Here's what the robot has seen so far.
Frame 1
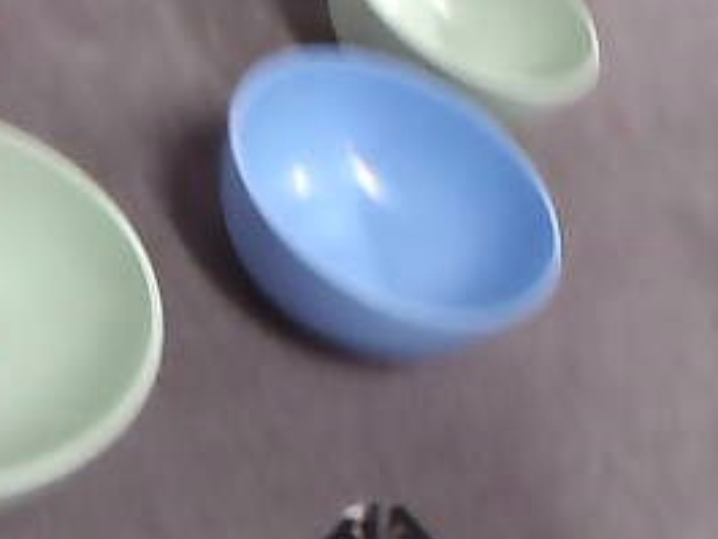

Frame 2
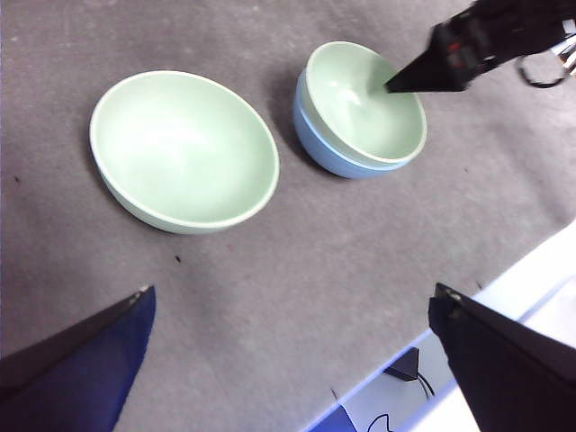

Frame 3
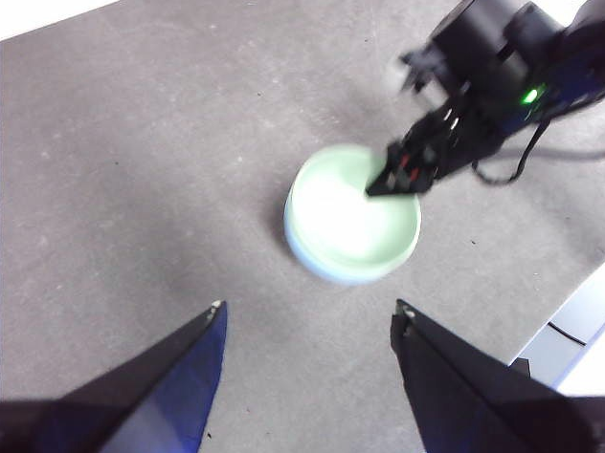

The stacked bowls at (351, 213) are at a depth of 48.8 cm.
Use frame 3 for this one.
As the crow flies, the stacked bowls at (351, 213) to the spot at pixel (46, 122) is 43.1 cm.
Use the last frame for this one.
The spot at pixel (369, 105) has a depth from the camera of 68.5 cm.
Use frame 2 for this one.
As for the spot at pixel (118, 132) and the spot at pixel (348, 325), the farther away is the spot at pixel (348, 325).
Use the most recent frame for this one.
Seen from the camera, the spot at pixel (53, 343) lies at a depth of 45.8 cm.
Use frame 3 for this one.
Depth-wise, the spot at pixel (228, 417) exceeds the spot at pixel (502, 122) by 8.2 cm.
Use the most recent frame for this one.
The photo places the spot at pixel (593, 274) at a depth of 58.0 cm.
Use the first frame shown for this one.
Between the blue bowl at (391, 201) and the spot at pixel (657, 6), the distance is 33.9 cm.
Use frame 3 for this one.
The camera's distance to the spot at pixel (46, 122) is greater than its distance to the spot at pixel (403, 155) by 16.6 cm.
